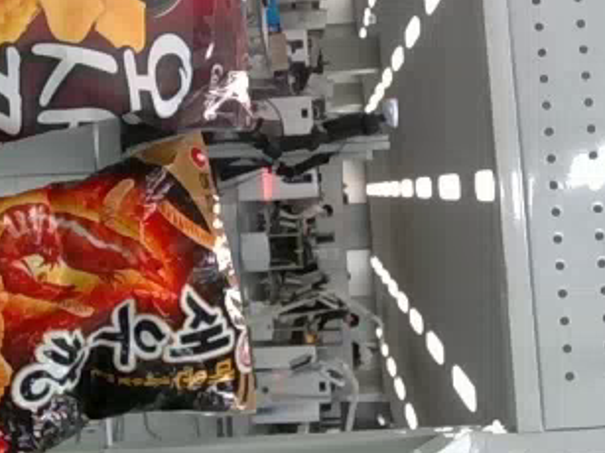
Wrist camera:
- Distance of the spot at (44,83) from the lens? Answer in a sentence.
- The spot at (44,83) lies at roughly 15.5 in from the camera.
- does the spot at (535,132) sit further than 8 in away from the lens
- yes
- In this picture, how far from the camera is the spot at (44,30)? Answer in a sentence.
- The distance between the lens and the spot at (44,30) is 15.2 in.
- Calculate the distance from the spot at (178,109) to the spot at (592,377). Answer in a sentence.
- The segment joining the spot at (178,109) and the spot at (592,377) has a length of 11.4 in.
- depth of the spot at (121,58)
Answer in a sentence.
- The spot at (121,58) has a depth from the camera of 16.2 in.
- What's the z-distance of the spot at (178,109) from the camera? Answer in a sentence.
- Looking through the camera, the spot at (178,109) is about 17.8 in away.
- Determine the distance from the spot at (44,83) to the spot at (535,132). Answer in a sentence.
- The Euclidean distance from the spot at (44,83) to the spot at (535,132) measures 11.2 in.
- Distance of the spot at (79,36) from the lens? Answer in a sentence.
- From where the picture was taken, the spot at (79,36) is about 15.6 in away.
